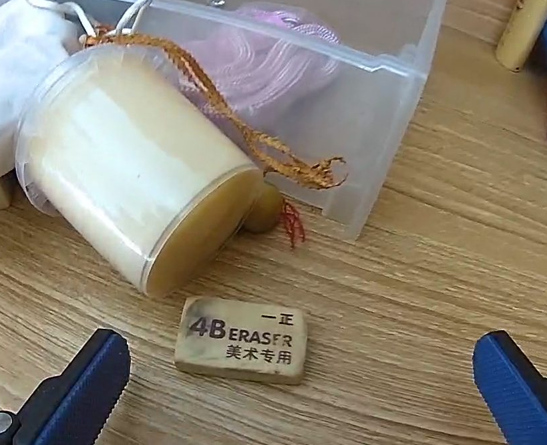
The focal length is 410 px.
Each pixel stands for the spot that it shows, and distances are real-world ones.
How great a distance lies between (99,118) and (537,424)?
0.133 meters

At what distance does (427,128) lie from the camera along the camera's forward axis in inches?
8.95

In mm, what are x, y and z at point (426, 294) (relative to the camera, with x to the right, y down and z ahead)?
(60, 29, 153)

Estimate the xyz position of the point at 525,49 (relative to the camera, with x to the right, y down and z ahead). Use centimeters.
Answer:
(21.5, -15.0, 28.5)

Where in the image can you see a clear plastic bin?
(371, 44)

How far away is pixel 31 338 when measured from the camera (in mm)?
122

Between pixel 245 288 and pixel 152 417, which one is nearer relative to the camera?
pixel 152 417

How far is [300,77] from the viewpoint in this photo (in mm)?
126

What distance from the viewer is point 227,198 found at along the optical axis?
11.9 cm

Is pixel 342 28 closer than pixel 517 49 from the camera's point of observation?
Yes

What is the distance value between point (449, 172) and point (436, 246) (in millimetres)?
55

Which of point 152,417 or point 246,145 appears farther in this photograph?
point 246,145

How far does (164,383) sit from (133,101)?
3.40 inches

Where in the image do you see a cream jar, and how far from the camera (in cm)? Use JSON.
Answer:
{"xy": [138, 170], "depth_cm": 10.5}

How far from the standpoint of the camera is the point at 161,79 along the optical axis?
0.405 feet

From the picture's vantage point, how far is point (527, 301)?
15.5 cm

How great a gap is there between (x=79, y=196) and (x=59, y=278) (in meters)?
0.049

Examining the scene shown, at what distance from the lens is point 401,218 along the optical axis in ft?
0.582

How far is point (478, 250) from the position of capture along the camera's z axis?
17.1 centimetres
